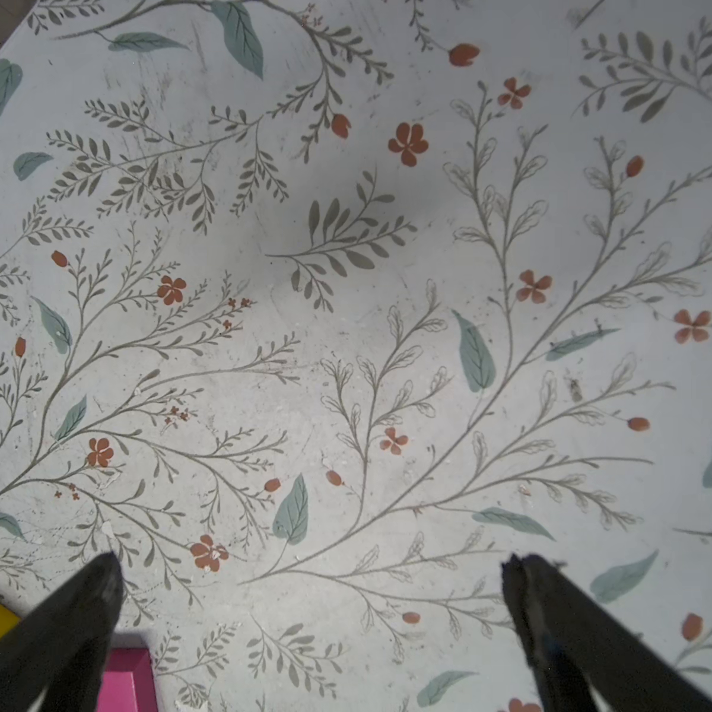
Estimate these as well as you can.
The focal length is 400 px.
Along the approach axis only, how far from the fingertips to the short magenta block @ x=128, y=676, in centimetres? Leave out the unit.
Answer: 4.7
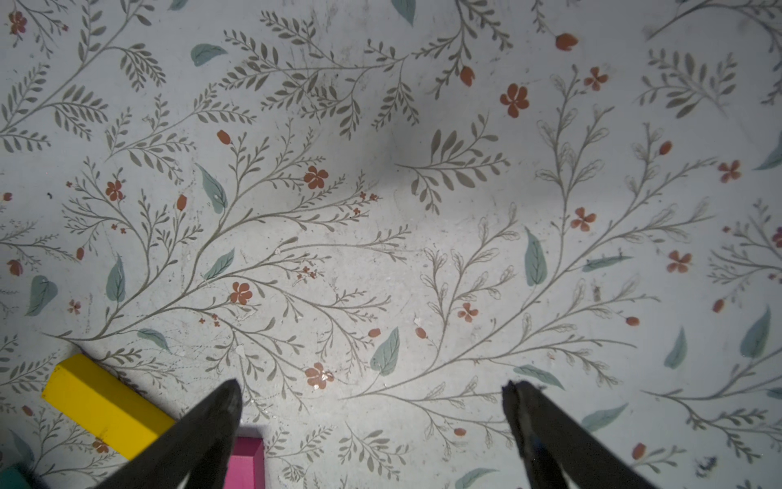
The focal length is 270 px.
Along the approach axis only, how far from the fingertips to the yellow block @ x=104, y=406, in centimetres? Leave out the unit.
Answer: 5.4
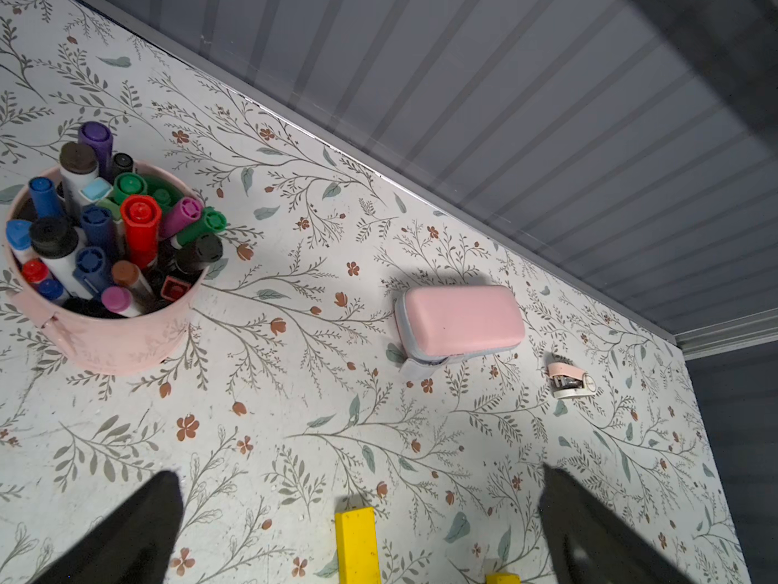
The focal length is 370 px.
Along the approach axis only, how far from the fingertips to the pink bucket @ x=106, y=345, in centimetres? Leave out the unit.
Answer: 10.3
